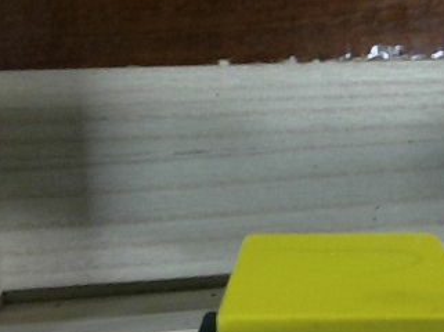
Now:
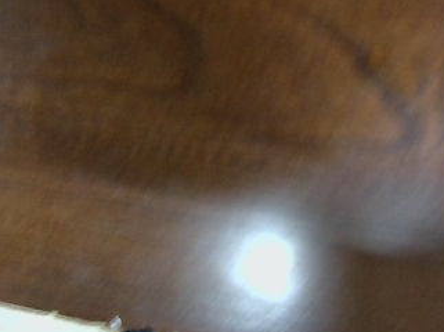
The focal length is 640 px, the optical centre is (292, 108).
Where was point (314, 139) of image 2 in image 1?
out of view
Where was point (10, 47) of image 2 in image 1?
out of view
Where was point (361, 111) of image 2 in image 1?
out of view
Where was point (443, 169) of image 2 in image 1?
out of view
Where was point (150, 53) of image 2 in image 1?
out of view
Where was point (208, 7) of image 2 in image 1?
out of view
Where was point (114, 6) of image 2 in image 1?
out of view
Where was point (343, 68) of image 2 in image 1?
out of view
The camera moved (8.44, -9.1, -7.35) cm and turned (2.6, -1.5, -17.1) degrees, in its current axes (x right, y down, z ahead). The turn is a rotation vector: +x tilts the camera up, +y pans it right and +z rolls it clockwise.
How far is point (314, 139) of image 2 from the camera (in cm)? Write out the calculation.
In image 1: out of view, so can't triangulate
Depth: about 26.1 cm
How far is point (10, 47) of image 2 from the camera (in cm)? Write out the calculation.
In image 1: out of view, so can't triangulate
Depth: about 24.9 cm
